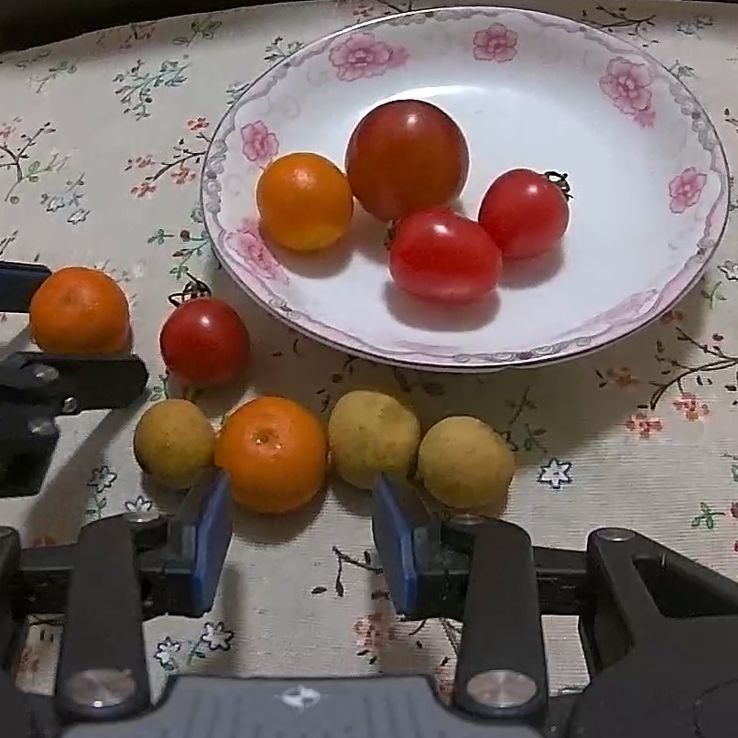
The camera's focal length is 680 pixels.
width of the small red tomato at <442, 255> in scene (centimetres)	3
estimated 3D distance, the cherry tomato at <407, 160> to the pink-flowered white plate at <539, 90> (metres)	0.09
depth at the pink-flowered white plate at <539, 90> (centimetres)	26
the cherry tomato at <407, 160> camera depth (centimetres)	21
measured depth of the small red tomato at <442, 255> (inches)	8
